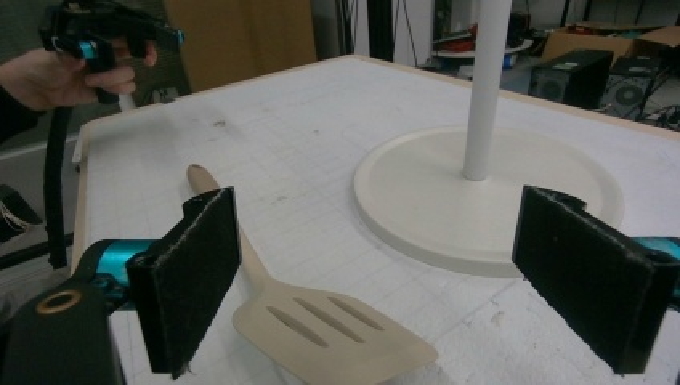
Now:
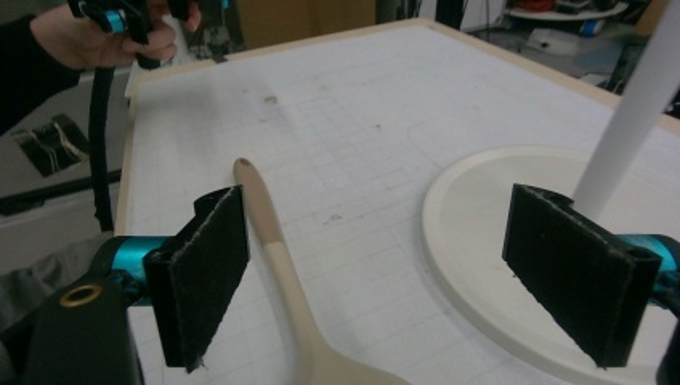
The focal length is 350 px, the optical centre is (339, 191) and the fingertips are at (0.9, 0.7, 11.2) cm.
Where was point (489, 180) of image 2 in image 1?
[411, 153]
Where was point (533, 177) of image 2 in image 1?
[446, 147]
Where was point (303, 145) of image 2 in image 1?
[251, 151]
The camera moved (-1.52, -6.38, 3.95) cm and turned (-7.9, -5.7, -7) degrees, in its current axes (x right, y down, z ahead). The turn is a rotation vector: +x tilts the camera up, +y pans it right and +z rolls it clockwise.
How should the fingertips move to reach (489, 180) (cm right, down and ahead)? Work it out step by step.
In image 1: (411, 153)
Lens distortion: small
With the camera's turn undone = (411, 153) rotated by (7.9, 5.7, 7) degrees = (458, 113)
Parallax in y = 113 - 180 = -67 px
Pixels from centre = 113 - 191 = -78 px
Depth = (focal length × move down - pixels from centre × move ahead) / parallax = (350 × (-6.38) - (-78) × 3.95) / (-67) = (-2233 - (-308.1)) / (-67) = -1924.9 / (-67) = 28.7 cm
Right of the camera = (x - centre x) × depth / focal length = (489 - 339) × 28.7 / 350 = 12.3 cm
Down from the camera = (y - centre y) × depth / focal length = (180 - 191) × 28.7 / 350 = -0.9 cm
Offset = (right, down, depth) - fingertips = (12.3, -0.9, 28.7) - (0.9, 0.7, 11.2) = (11.4, -1.6, 17.5) cm
Between the fingers? no
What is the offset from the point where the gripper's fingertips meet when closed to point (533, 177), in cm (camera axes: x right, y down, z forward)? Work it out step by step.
In image 1: (446, 147)
Lens distortion: small
With the camera's turn undone = (446, 147) rotated by (7.9, 5.7, 7) degrees = (497, 111)
Parallax in y = 111 - 177 = -66 px
Pixels from centre = 111 - 191 = -80 px
Depth = (focal length × move down - pixels from centre × move ahead) / parallax = (350 × (-6.38) - (-80) × 3.95) / (-66) = (-2233 - (-316)) / (-66) = -1917 / (-66) = 29.0 cm
Right of the camera = (x - centre x) × depth / focal length = (533 - 339) × 29.0 / 350 = 16.1 cm
Down from the camera = (y - centre y) × depth / focal length = (177 - 191) × 29.0 / 350 = -1.2 cm
Offset = (right, down, depth) - fingertips = (16.1, -1.2, 29.0) - (0.9, 0.7, 11.2) = (15.2, -1.9, 17.8) cm
Between the fingers? no
